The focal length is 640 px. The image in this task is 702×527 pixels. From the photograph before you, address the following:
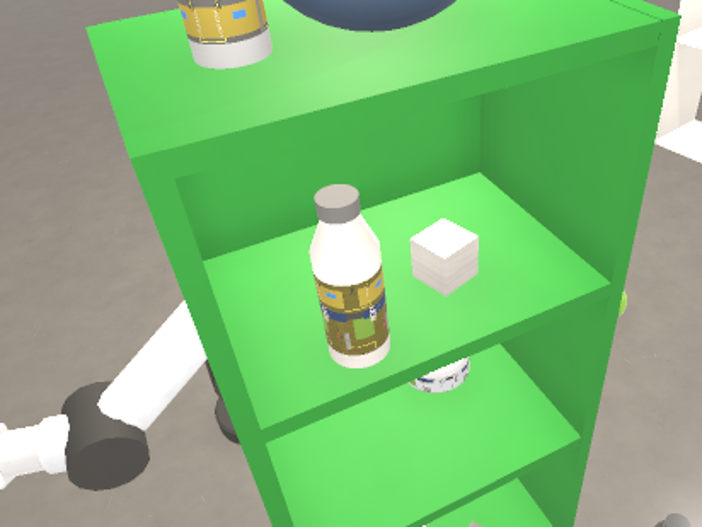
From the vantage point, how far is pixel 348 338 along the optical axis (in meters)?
0.49

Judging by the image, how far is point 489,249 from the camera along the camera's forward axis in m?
0.60

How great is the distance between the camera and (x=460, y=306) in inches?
21.56

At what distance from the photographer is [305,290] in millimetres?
589

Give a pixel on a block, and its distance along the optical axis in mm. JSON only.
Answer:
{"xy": [445, 256], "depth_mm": 535}

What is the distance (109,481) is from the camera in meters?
0.88

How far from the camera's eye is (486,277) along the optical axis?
0.57m

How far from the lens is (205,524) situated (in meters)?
0.94

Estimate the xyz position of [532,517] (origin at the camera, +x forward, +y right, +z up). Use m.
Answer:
(0.857, 0.254, -0.355)

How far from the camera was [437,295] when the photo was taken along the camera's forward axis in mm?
562
